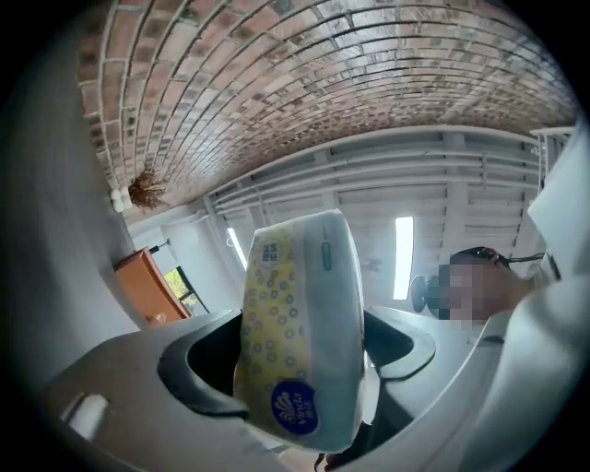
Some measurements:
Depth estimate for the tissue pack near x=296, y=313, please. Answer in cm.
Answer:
Around 8 centimeters
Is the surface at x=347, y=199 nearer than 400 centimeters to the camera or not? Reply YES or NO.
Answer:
YES
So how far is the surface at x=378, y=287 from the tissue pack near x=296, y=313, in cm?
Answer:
Around 249 centimeters
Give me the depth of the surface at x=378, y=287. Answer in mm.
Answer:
Around 2034 millimeters
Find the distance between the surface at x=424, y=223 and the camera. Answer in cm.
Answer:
Around 134 centimeters
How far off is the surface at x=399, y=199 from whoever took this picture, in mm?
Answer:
Around 1428 millimeters
